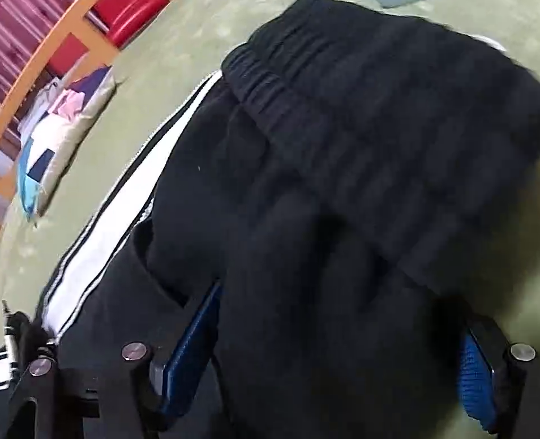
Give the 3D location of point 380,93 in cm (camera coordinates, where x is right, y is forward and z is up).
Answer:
(2.9, 8.6, 3.4)

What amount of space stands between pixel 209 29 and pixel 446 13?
0.389 m

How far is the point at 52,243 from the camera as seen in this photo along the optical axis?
1.478 feet

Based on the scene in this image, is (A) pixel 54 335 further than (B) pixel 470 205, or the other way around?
(A) pixel 54 335

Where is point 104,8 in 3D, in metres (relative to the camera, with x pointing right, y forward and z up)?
(-1.058, 1.654, 1.214)

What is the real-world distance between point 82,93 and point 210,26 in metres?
0.353

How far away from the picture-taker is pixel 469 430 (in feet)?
0.247

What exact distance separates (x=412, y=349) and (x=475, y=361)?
0.68 inches

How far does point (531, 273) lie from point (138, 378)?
4.36 inches

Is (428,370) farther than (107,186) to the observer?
No

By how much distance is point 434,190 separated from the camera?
76mm

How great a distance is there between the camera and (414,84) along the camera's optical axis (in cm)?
8.2

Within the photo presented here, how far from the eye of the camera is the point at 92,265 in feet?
0.746

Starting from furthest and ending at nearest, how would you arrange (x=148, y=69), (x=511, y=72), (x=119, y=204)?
1. (x=148, y=69)
2. (x=119, y=204)
3. (x=511, y=72)

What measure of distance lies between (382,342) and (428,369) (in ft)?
0.052

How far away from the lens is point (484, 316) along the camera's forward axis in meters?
0.082

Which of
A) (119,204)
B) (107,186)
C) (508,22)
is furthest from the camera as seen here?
(107,186)

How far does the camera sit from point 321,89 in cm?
10.0

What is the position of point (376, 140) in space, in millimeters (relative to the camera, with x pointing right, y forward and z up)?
(27, 86, 20)

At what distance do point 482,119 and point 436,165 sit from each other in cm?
1.7

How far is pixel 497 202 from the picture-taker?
68 millimetres

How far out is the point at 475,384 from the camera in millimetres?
68

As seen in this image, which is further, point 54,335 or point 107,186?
point 107,186
